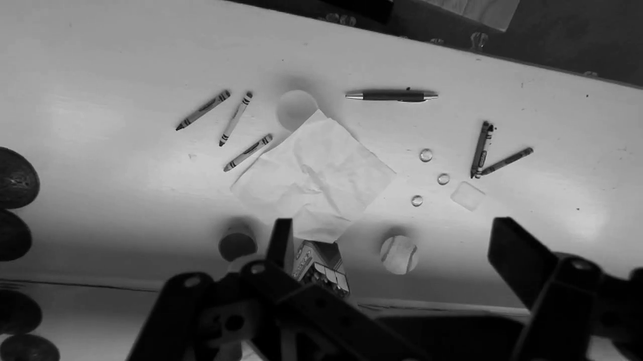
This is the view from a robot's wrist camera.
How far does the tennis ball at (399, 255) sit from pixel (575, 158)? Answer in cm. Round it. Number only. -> 34
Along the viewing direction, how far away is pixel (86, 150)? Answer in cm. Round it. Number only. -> 52
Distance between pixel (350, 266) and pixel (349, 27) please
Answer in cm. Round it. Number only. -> 39
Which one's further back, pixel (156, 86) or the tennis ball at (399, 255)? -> tennis ball at (399, 255)
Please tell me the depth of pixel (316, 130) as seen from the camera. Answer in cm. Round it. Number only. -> 52
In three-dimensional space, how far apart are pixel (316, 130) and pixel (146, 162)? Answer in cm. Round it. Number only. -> 25
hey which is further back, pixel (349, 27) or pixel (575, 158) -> pixel (575, 158)
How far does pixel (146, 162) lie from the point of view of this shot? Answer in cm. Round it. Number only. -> 54
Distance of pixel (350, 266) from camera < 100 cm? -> yes
